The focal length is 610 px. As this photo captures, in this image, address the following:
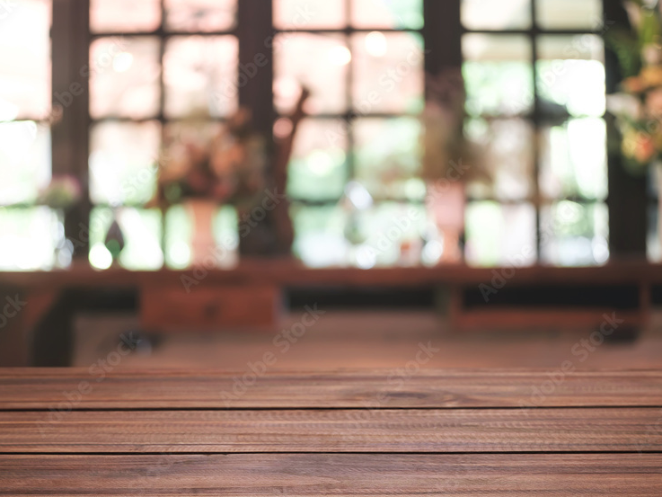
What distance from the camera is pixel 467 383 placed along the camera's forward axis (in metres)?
0.72

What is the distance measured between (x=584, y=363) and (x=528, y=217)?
2.59 feet

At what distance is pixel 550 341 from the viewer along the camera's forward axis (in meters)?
2.81

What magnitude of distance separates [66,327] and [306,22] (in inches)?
71.9

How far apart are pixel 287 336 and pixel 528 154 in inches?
58.2

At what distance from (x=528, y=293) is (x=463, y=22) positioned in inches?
53.8

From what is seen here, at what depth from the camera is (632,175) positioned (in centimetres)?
303

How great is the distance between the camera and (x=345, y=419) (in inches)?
23.6

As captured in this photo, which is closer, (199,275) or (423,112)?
(199,275)

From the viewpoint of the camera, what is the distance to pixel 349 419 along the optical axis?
0.60m

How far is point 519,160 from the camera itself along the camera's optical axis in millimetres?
3039

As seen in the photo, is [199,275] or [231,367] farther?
[231,367]

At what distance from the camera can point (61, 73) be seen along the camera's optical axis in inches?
118

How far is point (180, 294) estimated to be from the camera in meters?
2.30

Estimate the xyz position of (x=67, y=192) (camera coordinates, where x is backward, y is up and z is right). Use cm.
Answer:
(-293, 27, -127)

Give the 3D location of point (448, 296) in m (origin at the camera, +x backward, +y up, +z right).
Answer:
(-2.45, -0.19, 0.47)

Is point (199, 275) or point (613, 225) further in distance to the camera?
point (613, 225)

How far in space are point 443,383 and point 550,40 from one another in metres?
2.78

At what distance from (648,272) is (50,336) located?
2.39 m

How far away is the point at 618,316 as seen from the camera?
7.74ft

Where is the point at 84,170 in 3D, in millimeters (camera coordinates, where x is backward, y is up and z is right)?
(-3010, 388, -1223)
